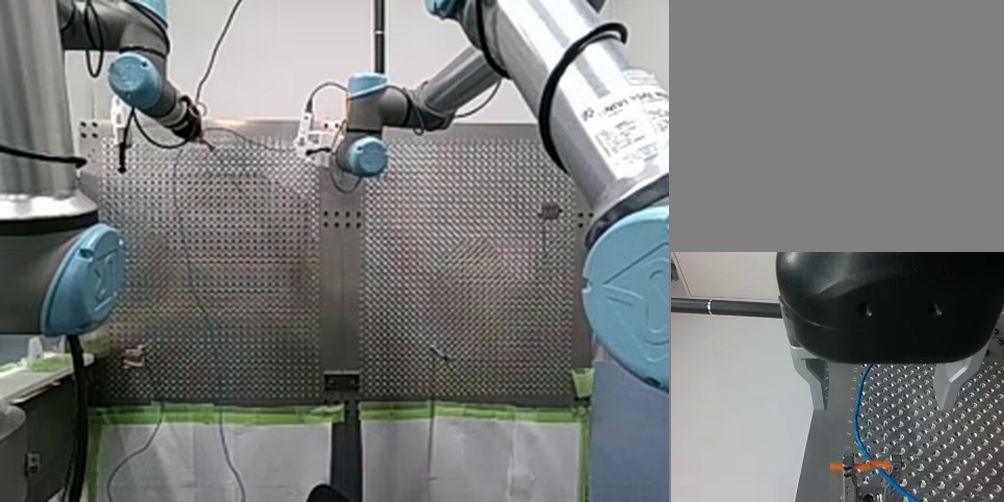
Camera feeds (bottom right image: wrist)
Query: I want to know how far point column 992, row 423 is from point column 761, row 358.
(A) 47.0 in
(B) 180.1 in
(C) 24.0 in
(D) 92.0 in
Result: A
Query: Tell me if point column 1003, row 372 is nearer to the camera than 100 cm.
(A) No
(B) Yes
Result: B
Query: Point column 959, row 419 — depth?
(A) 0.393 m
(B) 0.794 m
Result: A
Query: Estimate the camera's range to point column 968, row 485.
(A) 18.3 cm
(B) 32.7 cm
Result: B
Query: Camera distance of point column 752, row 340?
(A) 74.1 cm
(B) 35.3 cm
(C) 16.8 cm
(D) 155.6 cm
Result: D
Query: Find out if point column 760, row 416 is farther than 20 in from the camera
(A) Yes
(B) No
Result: A
